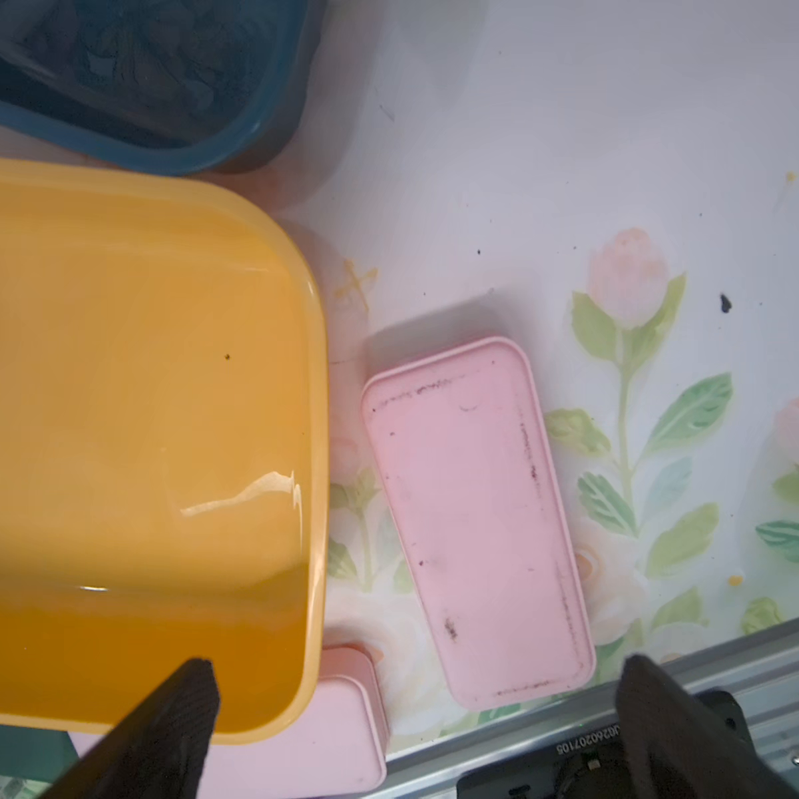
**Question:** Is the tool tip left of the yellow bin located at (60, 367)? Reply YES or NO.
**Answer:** NO

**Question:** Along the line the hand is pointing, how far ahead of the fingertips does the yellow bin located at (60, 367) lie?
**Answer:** 0.172 metres

